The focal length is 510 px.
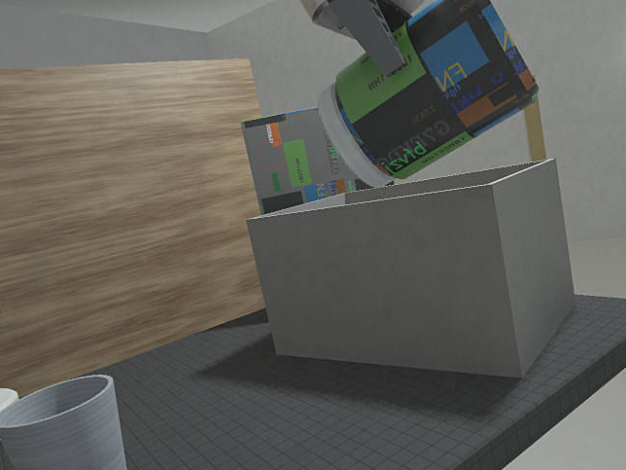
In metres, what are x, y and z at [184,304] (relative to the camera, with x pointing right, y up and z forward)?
(-0.260, -0.140, 1.036)

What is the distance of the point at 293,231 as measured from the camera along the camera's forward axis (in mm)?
564

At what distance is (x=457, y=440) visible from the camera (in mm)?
362

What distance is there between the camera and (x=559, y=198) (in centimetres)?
56.1

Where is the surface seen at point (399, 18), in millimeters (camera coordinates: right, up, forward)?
(60, 151, 356)

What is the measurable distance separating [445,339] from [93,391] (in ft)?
0.982

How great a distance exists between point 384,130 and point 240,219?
824mm

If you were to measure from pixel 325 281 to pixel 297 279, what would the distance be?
1.55 inches

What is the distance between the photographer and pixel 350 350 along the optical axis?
0.550 metres

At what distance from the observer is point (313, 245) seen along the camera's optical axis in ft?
1.803

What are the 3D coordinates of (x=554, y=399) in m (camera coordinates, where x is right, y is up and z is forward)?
(0.194, -0.132, 0.400)

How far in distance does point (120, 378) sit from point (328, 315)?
0.304 meters

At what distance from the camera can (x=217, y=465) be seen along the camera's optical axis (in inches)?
15.76

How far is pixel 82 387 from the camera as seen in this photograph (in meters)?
0.365

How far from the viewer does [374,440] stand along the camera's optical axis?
0.386 metres

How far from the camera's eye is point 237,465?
0.394 meters
